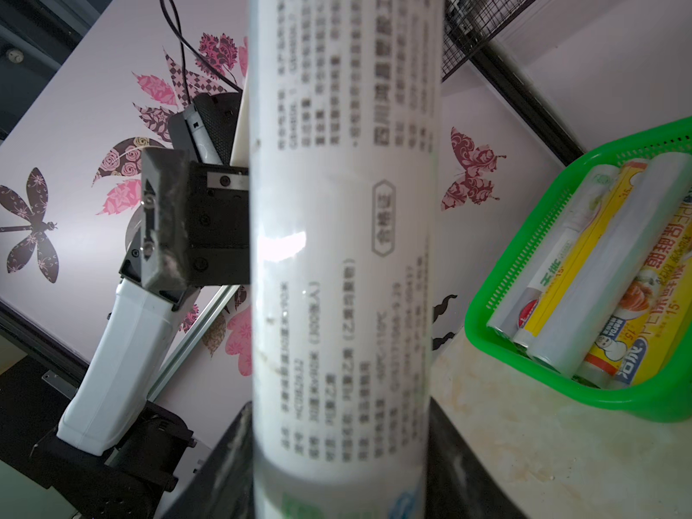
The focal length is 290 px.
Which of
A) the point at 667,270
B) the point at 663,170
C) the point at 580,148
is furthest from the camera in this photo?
the point at 580,148

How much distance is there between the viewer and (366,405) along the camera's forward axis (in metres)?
0.065

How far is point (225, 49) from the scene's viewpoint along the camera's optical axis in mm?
569

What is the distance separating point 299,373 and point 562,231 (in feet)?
1.702

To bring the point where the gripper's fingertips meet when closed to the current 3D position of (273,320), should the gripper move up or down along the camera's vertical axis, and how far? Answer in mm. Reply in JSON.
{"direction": "up", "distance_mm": 35}

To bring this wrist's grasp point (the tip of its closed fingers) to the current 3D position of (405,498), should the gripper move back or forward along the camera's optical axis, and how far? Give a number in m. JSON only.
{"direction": "back", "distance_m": 0.027}

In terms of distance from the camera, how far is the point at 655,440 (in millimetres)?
306

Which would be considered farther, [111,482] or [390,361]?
[111,482]

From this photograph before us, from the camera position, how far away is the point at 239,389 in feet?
2.145

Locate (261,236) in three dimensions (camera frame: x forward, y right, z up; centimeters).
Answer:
(6.5, -1.9, 0.5)

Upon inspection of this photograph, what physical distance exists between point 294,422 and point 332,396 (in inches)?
0.43

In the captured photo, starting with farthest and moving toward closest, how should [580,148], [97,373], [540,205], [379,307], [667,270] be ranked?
[580,148]
[540,205]
[667,270]
[97,373]
[379,307]

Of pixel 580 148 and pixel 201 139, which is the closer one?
pixel 201 139

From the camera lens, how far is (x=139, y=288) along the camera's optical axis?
10.09 inches

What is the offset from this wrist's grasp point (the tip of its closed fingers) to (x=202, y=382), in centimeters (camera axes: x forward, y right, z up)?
(54.7, -31.9, -20.7)

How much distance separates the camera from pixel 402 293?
64 mm

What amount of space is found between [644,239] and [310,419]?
0.469 meters

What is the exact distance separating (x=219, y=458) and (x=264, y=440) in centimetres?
1.2

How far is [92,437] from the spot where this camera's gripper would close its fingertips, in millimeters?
337

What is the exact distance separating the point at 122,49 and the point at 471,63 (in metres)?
0.730

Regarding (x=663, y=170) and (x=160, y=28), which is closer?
(x=663, y=170)

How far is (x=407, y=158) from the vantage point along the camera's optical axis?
6.1 cm

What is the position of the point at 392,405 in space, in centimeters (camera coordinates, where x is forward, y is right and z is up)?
(6.6, 1.0, -3.0)

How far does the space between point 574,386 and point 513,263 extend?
229 millimetres

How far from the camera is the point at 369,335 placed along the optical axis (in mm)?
63

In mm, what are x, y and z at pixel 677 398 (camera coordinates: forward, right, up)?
(258, 276, -109)

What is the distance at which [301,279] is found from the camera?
61 millimetres
